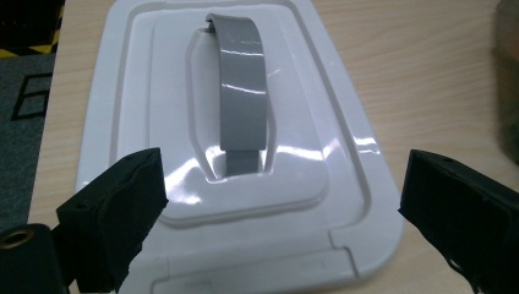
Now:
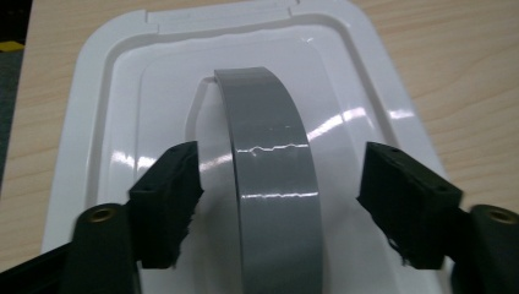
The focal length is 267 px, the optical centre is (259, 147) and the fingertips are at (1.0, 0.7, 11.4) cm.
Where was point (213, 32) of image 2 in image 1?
[205, 3]
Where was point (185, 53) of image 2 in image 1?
[185, 14]
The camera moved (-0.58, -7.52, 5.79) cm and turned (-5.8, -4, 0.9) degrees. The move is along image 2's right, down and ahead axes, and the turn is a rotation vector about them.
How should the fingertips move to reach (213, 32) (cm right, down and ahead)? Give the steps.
Same point in image 1: (205, 3)
Lens distortion: small
With the camera's turn undone = (205, 3) rotated by (5.8, 4, -0.9) degrees = (219, -31)
Disparity in y = -31 - 32 = -63 px
Pixels from centre = -31 - 147 = -178 px
Depth = (focal length * move down - pixels from centre * move ahead) / disparity = (267 * (-7.52) - (-178) * 5.79) / (-63) = (-2007.84 - (-1030.62)) / (-63) = -977.22 / (-63) = 15.5 cm
Right of the camera = (x - centre x) * depth / focal length = (213 - 259) * 15.5 / 267 = -2.7 cm
Down from the camera = (y - centre y) * depth / focal length = (32 - 147) * 15.5 / 267 = -6.7 cm
Offset = (right, down, depth) - fingertips = (-2.7, -6.7, 15.5) - (1.0, 0.7, 11.4) = (-3.7, -7.4, 4.1) cm
Between the fingers? no
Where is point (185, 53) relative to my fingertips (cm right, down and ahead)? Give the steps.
Same point in image 1: (185, 14)
Lens distortion: small
With the camera's turn undone = (185, 14) rotated by (5.8, 4, -0.9) degrees = (199, -18)
Disparity in y = -18 - 53 = -71 px
Pixels from centre = -18 - 147 = -165 px
Depth = (focal length * move down - pixels from centre * move ahead) / disparity = (267 * (-7.52) - (-165) * 5.79) / (-71) = (-2007.84 - (-955.35)) / (-71) = -1052.49 / (-71) = 14.8 cm
Right of the camera = (x - centre x) * depth / focal length = (185 - 259) * 14.8 / 267 = -4.1 cm
Down from the camera = (y - centre y) * depth / focal length = (53 - 147) * 14.8 / 267 = -5.2 cm
Offset = (right, down, depth) - fingertips = (-4.1, -5.2, 14.8) - (1.0, 0.7, 11.4) = (-5.1, -5.9, 3.4) cm
Between the fingers? no
